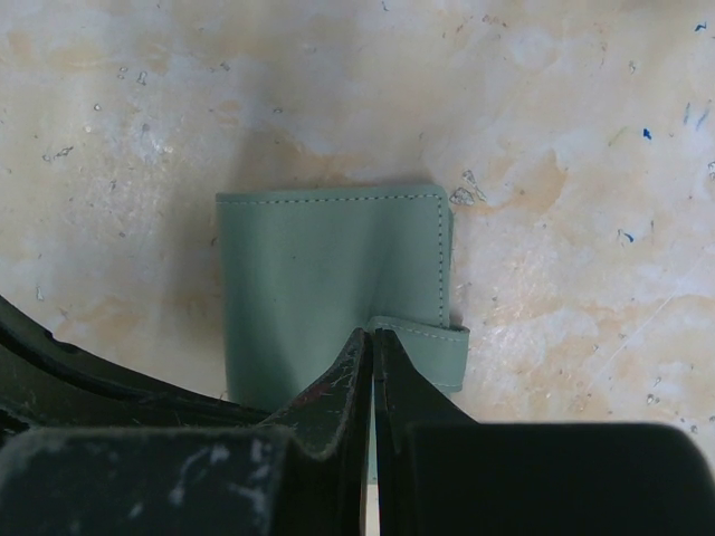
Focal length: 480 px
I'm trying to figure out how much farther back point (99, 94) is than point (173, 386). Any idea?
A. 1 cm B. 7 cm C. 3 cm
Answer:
C.
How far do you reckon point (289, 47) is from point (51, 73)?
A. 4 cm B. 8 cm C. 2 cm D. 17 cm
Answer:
B.
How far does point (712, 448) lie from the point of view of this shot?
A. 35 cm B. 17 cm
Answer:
B.
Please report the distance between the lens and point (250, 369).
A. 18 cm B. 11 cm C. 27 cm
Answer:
A.
